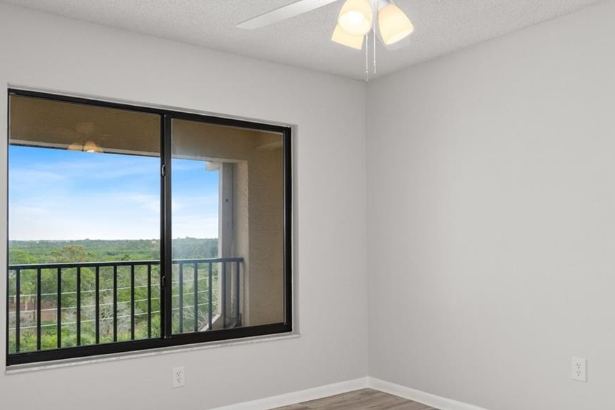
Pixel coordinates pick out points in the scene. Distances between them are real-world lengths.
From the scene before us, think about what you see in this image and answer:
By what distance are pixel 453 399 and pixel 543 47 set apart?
2321mm

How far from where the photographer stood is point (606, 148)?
126 inches

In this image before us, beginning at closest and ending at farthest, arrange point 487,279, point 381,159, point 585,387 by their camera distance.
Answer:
point 585,387 < point 487,279 < point 381,159

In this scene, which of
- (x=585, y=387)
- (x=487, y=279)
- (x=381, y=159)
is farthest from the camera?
(x=381, y=159)

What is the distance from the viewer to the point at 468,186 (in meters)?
3.99

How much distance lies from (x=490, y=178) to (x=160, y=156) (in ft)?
6.98

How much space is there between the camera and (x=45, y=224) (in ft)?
12.7

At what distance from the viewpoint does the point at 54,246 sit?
398cm

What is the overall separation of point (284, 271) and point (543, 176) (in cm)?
198

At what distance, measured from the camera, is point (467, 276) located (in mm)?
3967

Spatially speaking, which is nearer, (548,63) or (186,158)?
(548,63)

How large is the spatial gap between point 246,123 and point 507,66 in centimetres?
179

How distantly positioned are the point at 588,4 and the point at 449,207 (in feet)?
4.90

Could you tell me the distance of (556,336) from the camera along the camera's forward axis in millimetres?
3382

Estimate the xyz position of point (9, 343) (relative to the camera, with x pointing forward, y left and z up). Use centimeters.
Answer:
(376, 178, -84)

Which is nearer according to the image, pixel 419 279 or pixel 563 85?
pixel 563 85

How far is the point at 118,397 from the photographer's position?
3612 mm

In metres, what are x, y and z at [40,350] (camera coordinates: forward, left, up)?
(3.55, 1.51, -0.83)

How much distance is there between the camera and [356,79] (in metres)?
4.84

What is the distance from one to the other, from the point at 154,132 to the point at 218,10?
3.25 feet

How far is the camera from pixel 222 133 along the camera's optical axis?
4373 mm

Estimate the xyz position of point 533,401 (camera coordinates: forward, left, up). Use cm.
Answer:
(349, -135, -117)
